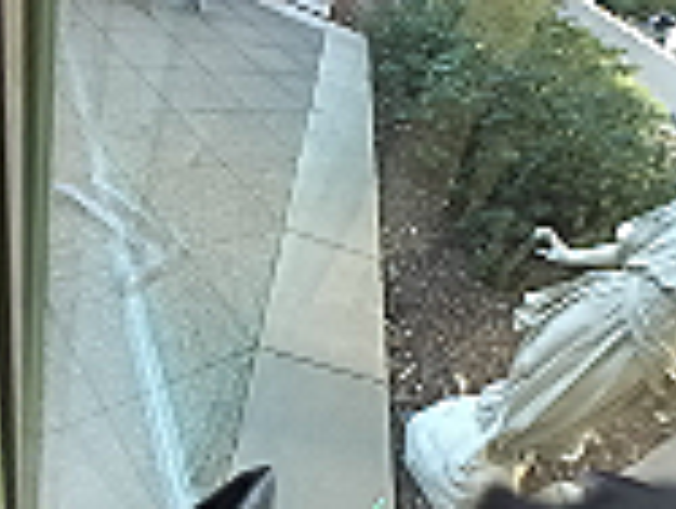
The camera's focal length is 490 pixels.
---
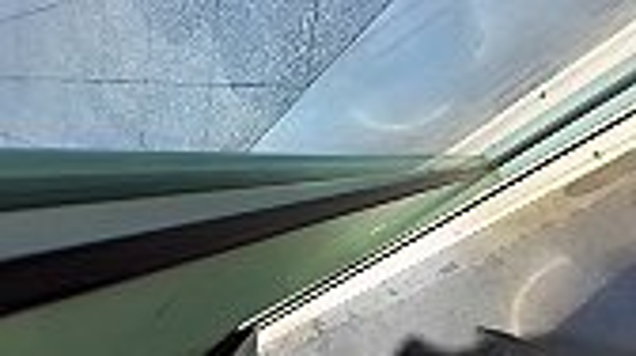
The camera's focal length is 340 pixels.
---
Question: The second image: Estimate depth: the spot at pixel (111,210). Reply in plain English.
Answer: Relative to the camera, the spot at pixel (111,210) sits at a depth of 0.5 ft.

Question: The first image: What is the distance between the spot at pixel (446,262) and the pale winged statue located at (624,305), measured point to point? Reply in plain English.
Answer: Between the spot at pixel (446,262) and the pale winged statue located at (624,305), the distance is 3.9 ft.

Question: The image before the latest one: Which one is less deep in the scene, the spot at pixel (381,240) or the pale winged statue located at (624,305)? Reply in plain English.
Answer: In the comparison between the spot at pixel (381,240) and the pale winged statue located at (624,305), the closer to the camera is the pale winged statue located at (624,305).

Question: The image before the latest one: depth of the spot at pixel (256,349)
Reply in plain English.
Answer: Seen from the camera, the spot at pixel (256,349) lies at a depth of 5.0 ft.

